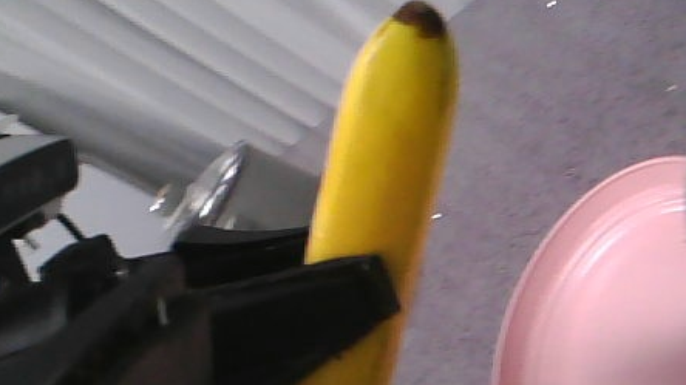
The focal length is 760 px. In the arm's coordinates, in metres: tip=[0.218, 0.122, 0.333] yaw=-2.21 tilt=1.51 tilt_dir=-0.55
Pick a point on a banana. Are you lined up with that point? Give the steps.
Banana: at (382, 177)
Going straight down, the gripper lands: below the image
Offset right in the image ≈ -0.050 m
Offset up in the image ≈ 0.111 m
Image right, in the arm's axes = (cos(yaw), sin(yaw)) = (cos(-2.21), sin(-2.21)) = (-0.597, -0.803)
Image up, in the arm's axes = (-sin(yaw), cos(yaw)) = (0.803, -0.597)
Move = offset right * image right + offset up * image up = -0.050 * (-0.597, -0.803) + 0.111 * (0.803, -0.597) = (0.119, -0.026) m
New position = tip + move = (0.218, 0.122) + (0.119, -0.026) = (0.337, 0.096) m
Distance to move = sqrt(0.119^2 + (-0.026)^2) = 0.122 m
Lined up (within 0.02 m)? 0.122 >= 0.02, so no
